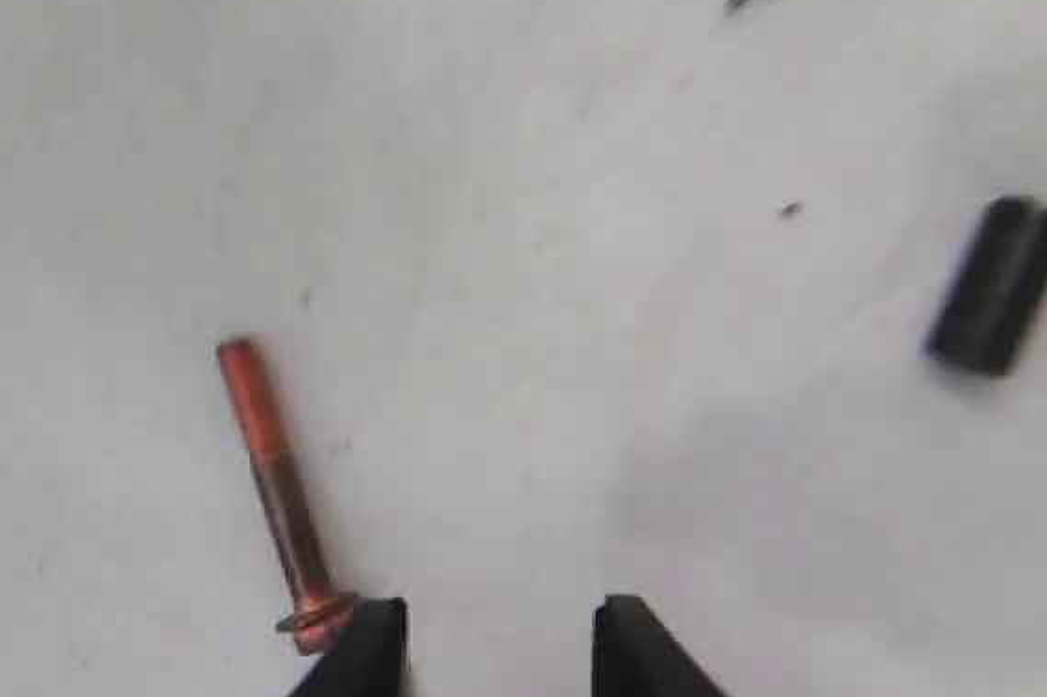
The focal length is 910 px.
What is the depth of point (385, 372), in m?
0.208
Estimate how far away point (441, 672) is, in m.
0.220
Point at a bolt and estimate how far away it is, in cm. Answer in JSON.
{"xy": [282, 496], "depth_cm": 20.9}
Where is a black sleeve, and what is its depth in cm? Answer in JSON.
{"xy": [997, 280], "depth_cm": 17.9}
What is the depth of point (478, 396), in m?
0.207
